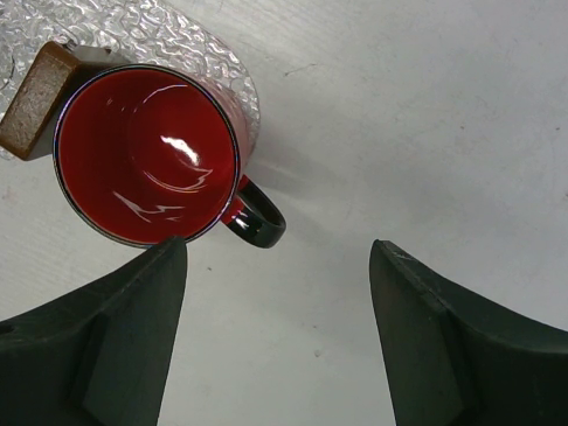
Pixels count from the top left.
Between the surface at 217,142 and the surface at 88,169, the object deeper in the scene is the surface at 217,142.
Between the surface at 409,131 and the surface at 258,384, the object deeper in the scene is the surface at 258,384.
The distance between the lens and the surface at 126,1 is 10.9 in.
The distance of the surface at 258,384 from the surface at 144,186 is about 6.9 in.
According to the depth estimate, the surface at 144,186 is 11.1 in from the camera.
